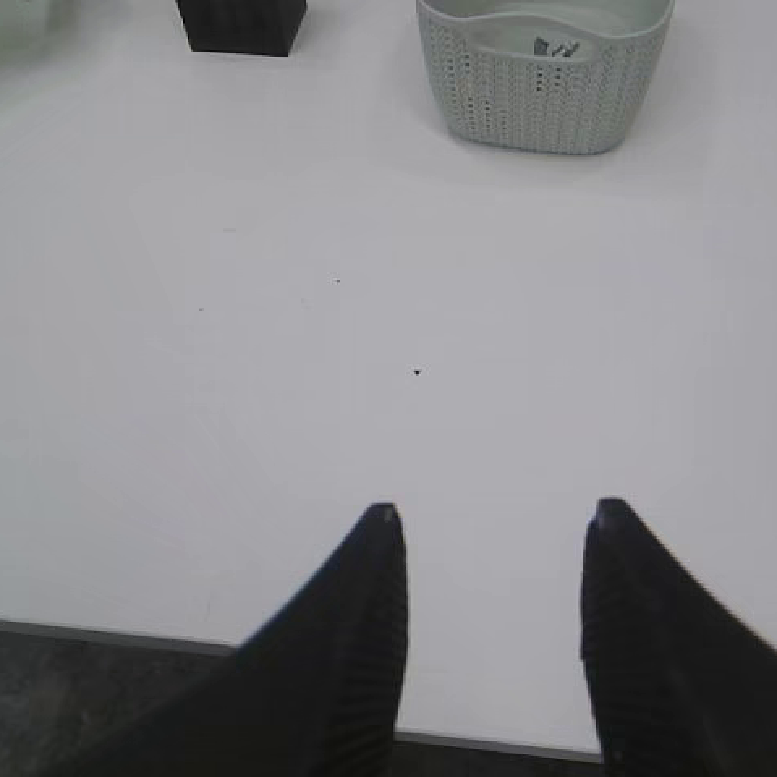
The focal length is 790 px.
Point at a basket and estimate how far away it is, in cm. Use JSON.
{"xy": [543, 91], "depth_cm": 47.0}
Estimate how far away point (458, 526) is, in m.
0.361
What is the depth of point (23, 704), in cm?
106.7
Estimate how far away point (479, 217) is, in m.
0.482
